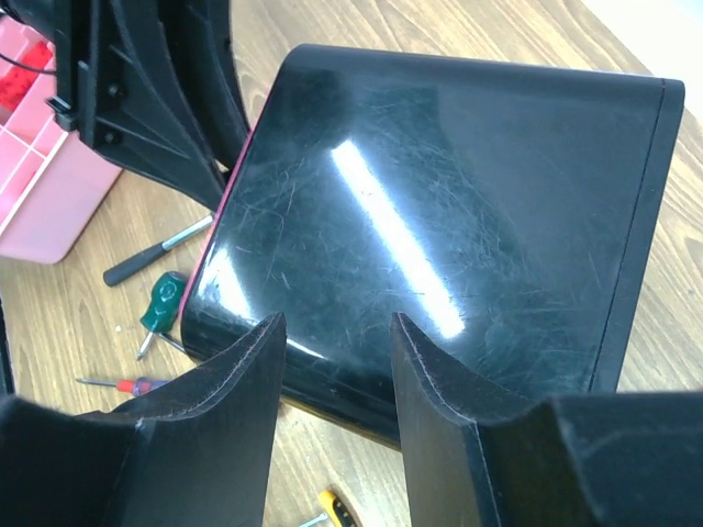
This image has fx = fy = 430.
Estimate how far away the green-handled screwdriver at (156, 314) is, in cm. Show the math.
Actual size ~ 2.7 cm
Endpoints: (146, 311), (174, 322)
Apparent size = sqrt((174 - 146)**2 + (322 - 311)**2) = 30 px
Distance = focal length * actual size / apparent size = 430 * 2.7 / 30 = 38.7 cm
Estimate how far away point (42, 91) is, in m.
0.490
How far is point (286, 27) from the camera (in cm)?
48.5
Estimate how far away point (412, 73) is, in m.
0.206
